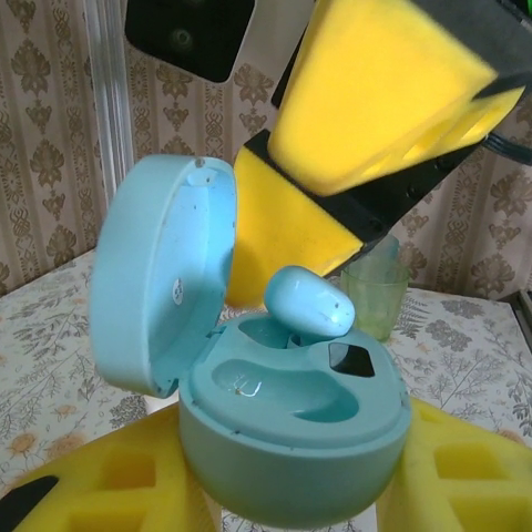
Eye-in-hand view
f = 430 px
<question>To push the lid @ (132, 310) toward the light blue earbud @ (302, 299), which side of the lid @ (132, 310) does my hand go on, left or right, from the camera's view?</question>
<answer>left</answer>
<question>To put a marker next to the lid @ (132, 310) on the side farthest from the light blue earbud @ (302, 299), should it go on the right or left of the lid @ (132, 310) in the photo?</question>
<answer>left</answer>
